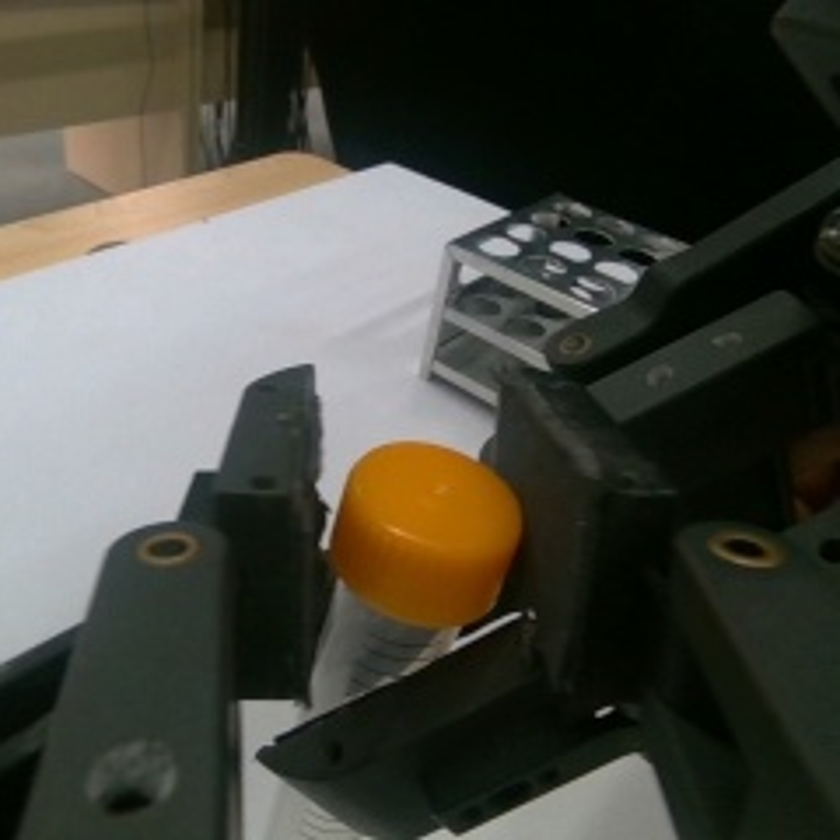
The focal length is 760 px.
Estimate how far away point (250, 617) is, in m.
0.08
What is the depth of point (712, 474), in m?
0.12
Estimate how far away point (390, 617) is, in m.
0.09
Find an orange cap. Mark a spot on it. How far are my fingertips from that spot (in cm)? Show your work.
Where the fingertips would meet: pixel (392, 470), depth ≈ 11.4 cm
Orange cap: pixel (425, 530), depth ≈ 8.7 cm
Forward = object depth − fingertip depth = 8.7 − 11.4 = -2.7 cm
Right of the fingertips ≈ 0.2 cm
Down from the fingertips ≈ 0.5 cm
Total distance = √(forward² + right² + down²) = √((-2.7)² + 0.2² + 0.5²) = 2.8 cm
